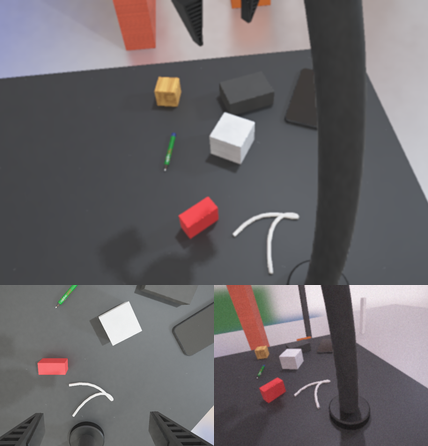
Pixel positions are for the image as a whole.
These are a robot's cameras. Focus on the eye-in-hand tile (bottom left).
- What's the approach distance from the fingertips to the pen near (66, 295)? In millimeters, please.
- 300 mm
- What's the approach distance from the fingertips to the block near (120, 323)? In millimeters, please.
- 254 mm
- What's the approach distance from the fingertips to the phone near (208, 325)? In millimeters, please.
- 293 mm
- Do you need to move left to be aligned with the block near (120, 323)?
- no
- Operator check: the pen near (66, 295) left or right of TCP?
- left
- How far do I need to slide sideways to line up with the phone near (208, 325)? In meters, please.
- right 0.240 m
